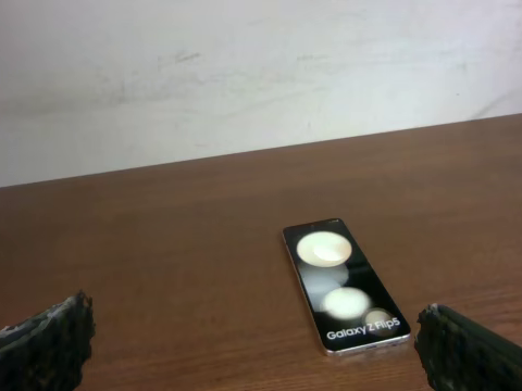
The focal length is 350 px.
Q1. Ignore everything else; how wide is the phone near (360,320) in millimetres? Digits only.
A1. 72

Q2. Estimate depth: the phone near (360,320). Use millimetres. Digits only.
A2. 288

